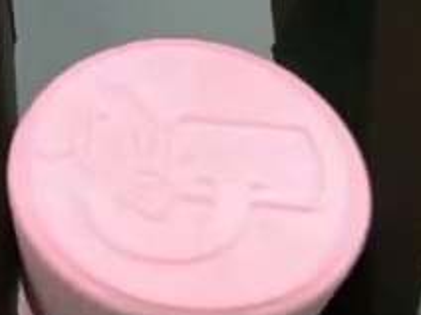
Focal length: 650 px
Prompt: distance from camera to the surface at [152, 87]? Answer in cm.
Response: The surface at [152, 87] sits about 6.6 cm away.

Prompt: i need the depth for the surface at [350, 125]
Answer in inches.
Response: The depth is 3.0 in.

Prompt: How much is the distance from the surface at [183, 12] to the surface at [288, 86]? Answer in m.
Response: The distance is about 0.264 m.

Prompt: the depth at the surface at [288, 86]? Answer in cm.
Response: 7.0 cm from the camera.

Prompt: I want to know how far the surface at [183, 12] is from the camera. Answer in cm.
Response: The surface at [183, 12] sits about 32.6 cm away.

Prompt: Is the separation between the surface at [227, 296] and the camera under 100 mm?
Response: yes

